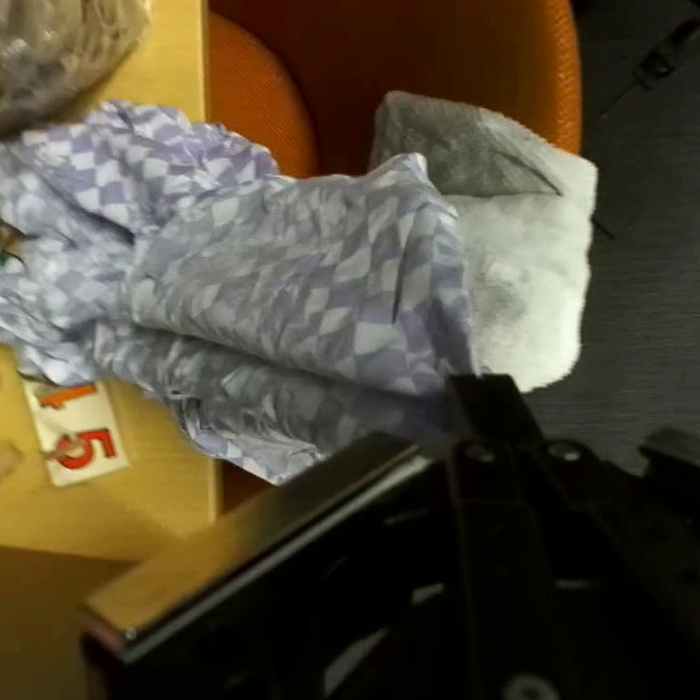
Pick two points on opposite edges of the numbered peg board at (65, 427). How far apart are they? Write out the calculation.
Real size ≈ 5.6 cm
Edges: (38, 436), (114, 413)
Size in pixels = √((114 − 38)² + (436 − 413)²) = 79 px
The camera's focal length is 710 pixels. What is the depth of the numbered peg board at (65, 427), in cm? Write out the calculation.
Depth = focal length × real size / size in pixels = 710 × 5.6 / 79 = 50.3 cm
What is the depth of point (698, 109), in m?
1.299
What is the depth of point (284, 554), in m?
0.096
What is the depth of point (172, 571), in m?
0.093
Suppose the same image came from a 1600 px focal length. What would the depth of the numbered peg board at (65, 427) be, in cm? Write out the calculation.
Depth = focal length × real size / size in pixels = 1600 × 5.6 / 79 = 113.4 cm
